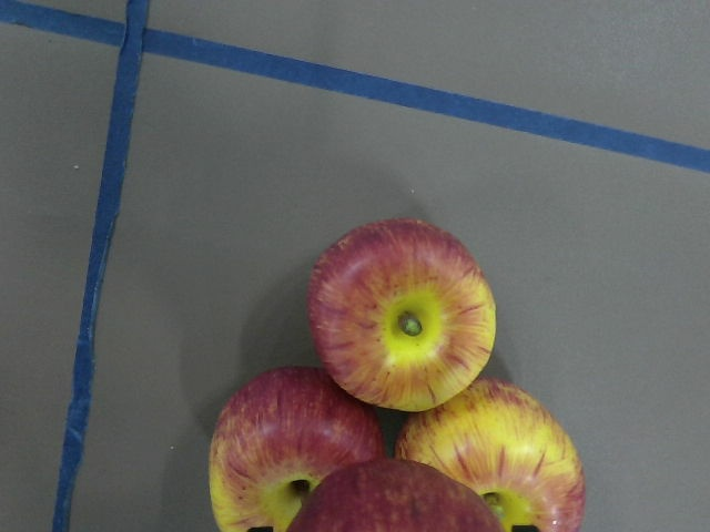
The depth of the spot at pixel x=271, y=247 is 23 cm.
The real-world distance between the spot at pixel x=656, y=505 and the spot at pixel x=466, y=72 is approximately 22 cm.
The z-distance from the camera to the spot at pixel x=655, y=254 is 23 cm.
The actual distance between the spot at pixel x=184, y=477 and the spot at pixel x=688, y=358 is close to 24 cm.
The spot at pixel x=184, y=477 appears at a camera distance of 24 cm.
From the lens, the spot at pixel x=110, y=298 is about 23 cm away.
